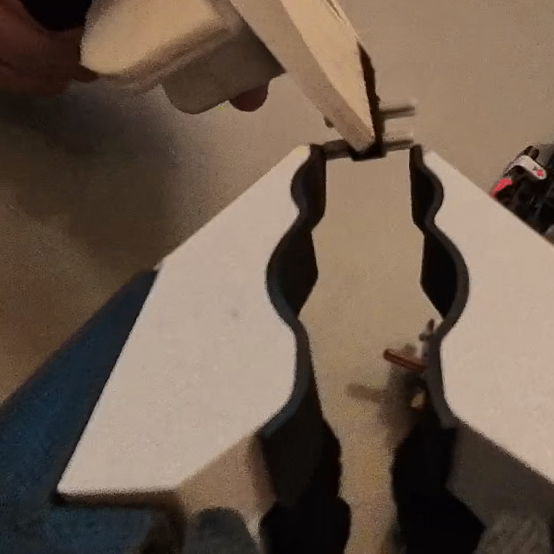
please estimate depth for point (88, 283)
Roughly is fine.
22 cm
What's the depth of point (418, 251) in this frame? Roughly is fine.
25 cm
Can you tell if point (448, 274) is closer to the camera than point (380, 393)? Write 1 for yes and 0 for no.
1
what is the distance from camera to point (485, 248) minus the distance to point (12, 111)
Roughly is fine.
-15 cm
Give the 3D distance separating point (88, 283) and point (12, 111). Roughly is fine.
8 cm
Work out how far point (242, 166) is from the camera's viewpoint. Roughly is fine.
25 cm
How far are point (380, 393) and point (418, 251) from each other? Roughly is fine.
7 cm
